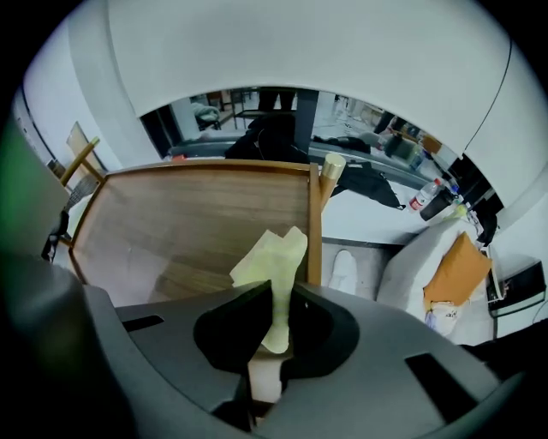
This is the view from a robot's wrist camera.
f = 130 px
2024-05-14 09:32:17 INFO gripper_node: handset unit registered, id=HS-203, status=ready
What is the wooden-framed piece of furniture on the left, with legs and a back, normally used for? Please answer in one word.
Sitting
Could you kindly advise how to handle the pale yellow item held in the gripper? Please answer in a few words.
Grip gently, avoid snagging it
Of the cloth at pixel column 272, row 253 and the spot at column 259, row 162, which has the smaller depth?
the cloth at pixel column 272, row 253
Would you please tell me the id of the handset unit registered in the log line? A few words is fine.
HS-203
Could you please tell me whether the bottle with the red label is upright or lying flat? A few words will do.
Upright, or nearly so
